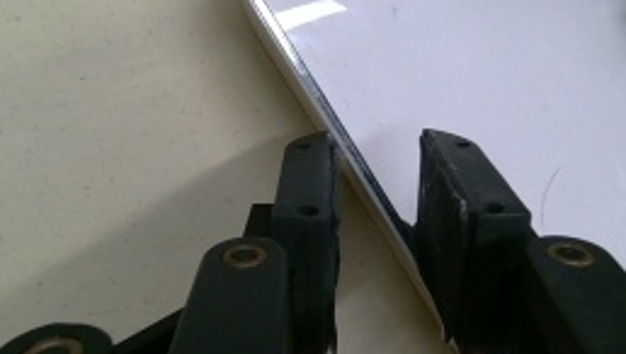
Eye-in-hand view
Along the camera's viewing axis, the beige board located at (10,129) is 0.101 m out.
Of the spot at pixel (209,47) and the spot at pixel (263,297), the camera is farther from the spot at pixel (209,47).
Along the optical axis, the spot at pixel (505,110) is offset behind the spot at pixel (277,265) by 0.072 m.
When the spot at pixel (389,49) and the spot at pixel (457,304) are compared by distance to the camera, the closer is the spot at pixel (457,304).
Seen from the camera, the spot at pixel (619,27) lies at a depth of 0.168 m.
